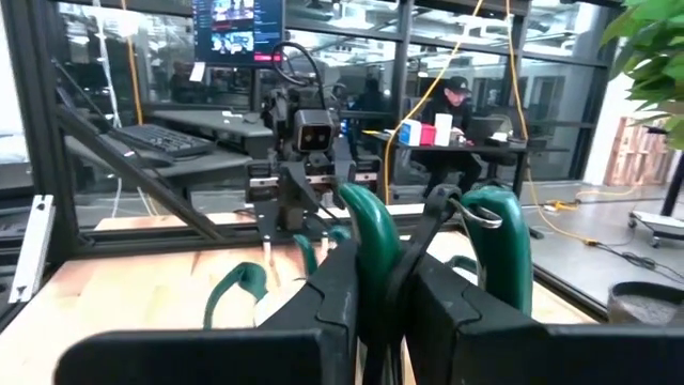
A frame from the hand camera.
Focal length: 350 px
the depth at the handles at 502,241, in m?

around 0.091 meters

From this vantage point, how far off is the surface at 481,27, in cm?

around 396.3 centimeters

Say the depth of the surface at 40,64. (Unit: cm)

around 46.1 centimeters

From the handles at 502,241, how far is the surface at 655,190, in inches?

around 238.6 inches

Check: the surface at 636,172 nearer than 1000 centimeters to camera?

yes

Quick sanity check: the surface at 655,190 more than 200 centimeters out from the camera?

yes

